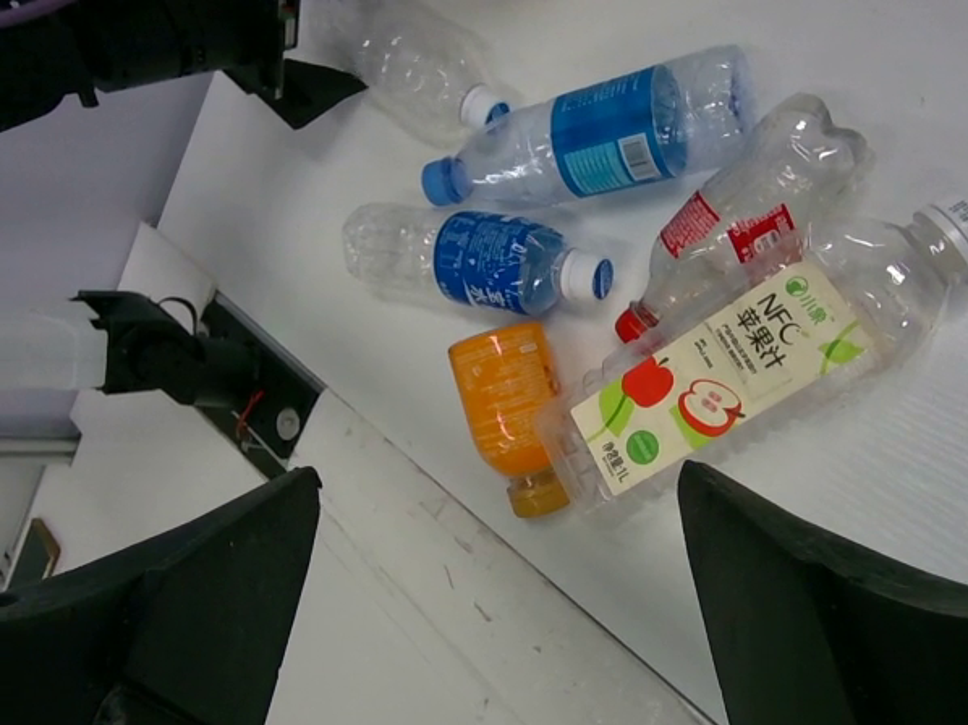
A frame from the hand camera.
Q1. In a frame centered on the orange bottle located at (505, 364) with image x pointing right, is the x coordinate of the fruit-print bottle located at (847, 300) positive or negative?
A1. Positive.

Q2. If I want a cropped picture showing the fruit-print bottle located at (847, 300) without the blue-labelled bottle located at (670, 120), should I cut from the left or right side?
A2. Left.

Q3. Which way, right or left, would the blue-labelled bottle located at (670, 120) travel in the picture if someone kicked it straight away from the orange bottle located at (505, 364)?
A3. Right.

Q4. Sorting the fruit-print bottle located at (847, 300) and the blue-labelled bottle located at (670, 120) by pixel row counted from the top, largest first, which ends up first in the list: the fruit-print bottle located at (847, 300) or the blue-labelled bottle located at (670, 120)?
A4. The fruit-print bottle.

